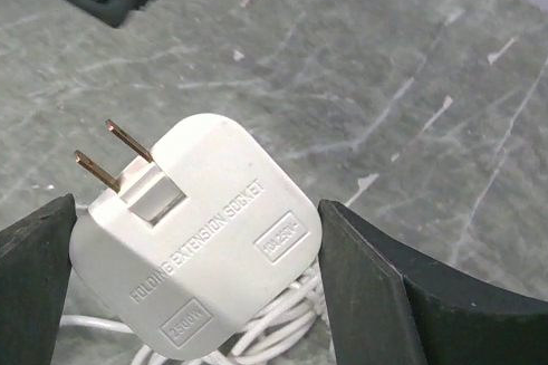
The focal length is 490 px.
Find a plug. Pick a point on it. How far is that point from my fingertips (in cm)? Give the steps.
Where the fingertips would meet: at (199, 211), depth ≈ 14.9 cm
Plug: at (198, 231), depth ≈ 13.7 cm
Ahead = object depth - fingertip depth = 13.7 - 14.9 = -1.2 cm
Right of the fingertips ≈ 0.0 cm
Down from the fingertips ≈ 0.4 cm
Distance = √(ahead² + right² + down²) = √((-1.2)² + 0.0² + 0.4²) = 1.3 cm
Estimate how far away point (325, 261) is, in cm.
13.5
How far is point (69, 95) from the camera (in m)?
0.48
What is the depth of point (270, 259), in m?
0.14
